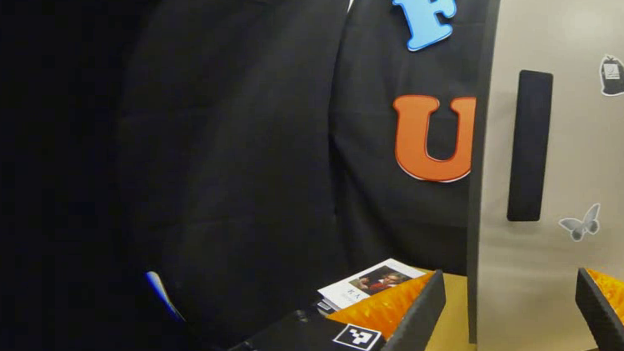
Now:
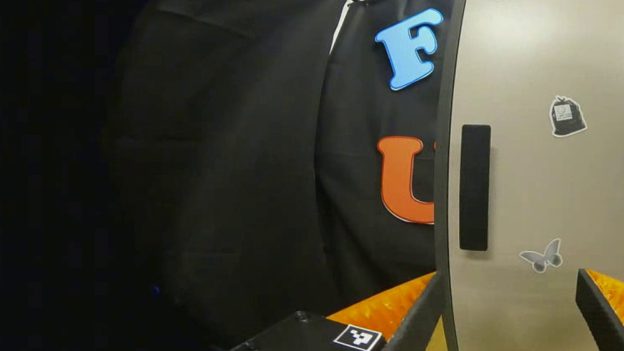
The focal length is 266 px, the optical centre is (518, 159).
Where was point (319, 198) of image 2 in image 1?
[331, 158]
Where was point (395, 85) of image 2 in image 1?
[412, 46]
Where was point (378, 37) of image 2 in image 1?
[396, 0]
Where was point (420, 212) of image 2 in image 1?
[434, 170]
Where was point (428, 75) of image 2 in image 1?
[447, 37]
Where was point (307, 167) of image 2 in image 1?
[320, 127]
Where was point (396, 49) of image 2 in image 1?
[414, 12]
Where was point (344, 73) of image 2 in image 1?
[360, 35]
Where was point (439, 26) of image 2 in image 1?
out of view
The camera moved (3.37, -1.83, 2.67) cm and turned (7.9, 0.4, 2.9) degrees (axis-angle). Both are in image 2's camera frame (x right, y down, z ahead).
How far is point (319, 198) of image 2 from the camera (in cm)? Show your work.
In image 1: (331, 158)
Lens distortion: too large to triangulate
Depth ≈ 70.2 cm
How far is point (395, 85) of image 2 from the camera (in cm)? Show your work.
In image 1: (412, 46)
Lens distortion: too large to triangulate
Depth ≈ 77.7 cm
